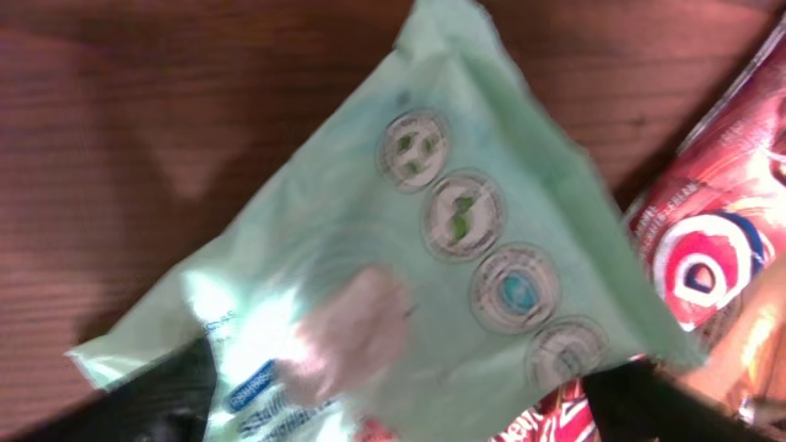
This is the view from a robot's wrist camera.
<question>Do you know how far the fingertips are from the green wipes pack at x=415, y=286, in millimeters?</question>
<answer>24 millimeters</answer>
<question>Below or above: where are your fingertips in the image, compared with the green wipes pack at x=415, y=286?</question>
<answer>below</answer>
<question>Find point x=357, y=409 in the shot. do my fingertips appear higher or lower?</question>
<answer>higher</answer>
